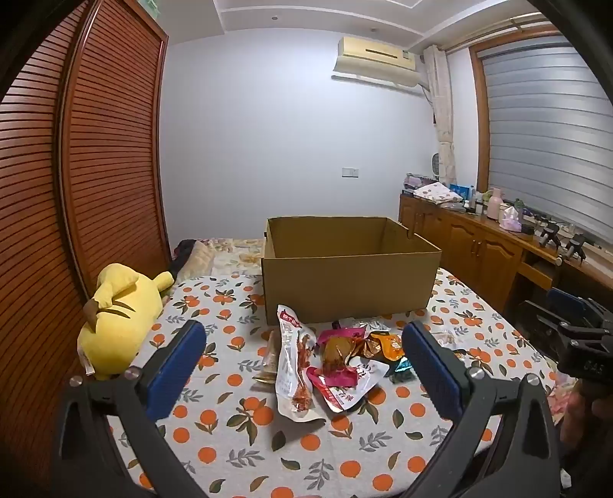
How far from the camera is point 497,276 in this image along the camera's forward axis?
1.132m

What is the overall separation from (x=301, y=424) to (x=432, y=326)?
0.282m

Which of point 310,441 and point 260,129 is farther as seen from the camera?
point 260,129

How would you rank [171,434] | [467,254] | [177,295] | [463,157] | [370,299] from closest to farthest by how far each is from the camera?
[171,434] < [370,299] < [177,295] < [467,254] < [463,157]

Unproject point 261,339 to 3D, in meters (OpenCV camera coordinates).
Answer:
(-0.068, 0.132, 0.344)

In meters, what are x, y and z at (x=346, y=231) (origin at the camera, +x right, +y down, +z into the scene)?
(0.104, -0.057, 0.575)

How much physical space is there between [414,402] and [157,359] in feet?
0.941

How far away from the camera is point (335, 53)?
1677mm

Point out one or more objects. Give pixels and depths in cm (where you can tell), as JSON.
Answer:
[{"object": "open cardboard box", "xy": [351, 276], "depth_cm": 35.4}, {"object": "slatted wooden wardrobe", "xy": [77, 172]}, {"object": "wooden sideboard", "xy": [478, 245], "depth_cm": 130.4}, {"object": "yellow plush toy", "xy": [114, 321], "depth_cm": 39.7}]

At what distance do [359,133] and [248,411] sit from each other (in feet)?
7.744

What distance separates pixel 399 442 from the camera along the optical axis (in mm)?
179

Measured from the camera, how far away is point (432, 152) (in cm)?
219.3

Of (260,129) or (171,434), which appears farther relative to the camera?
(260,129)

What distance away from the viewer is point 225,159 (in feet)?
6.456

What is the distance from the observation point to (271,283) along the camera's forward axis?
0.344 metres

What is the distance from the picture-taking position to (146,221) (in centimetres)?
98.5

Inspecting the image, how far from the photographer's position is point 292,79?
5.769 feet

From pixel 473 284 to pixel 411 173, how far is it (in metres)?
1.413
